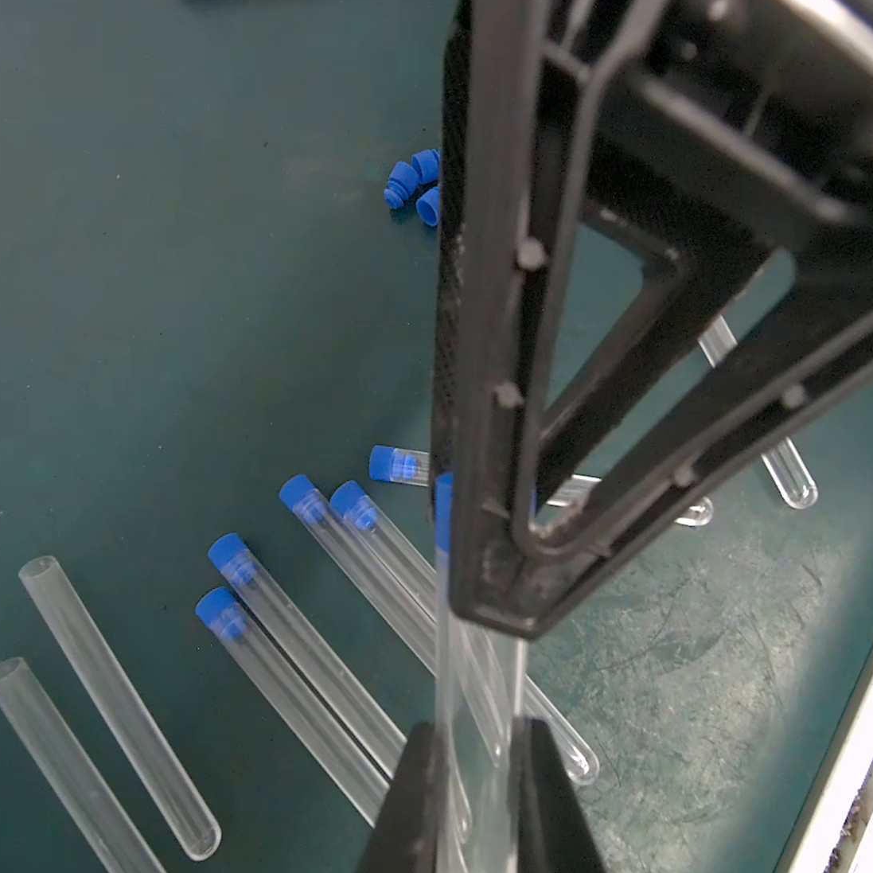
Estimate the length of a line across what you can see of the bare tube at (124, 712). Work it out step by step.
Real size ≈ 15.2 cm
Edges: (31, 560), (211, 853)
Size in pixels = √((211 − 31)² + (853 − 560)²) = 344 px
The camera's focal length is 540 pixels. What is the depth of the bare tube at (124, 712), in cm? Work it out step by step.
Depth = focal length × real size / size in pixels = 540 × 15.2 / 344 = 23.9 cm
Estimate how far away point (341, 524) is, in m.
0.249
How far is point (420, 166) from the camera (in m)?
0.295
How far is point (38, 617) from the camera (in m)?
0.247
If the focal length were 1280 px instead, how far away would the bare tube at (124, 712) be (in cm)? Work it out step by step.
Depth = focal length × real size / size in pixels = 1280 × 15.2 / 344 = 56.6 cm
